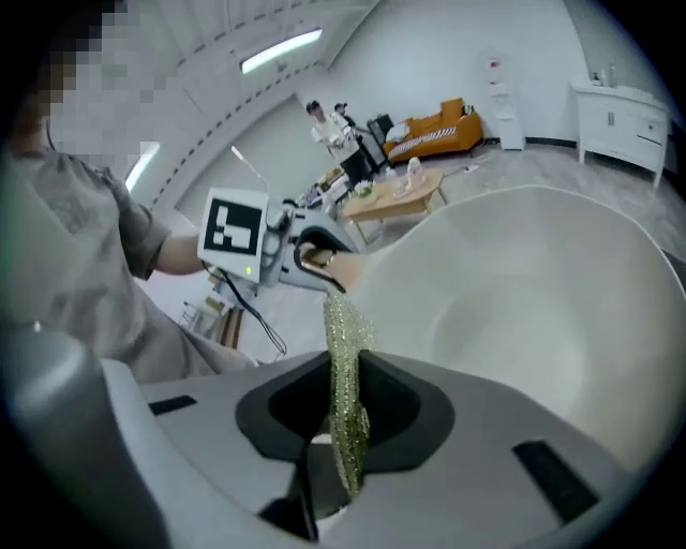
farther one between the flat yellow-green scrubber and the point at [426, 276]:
The point at [426, 276].
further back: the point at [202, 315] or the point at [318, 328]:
The point at [202, 315].
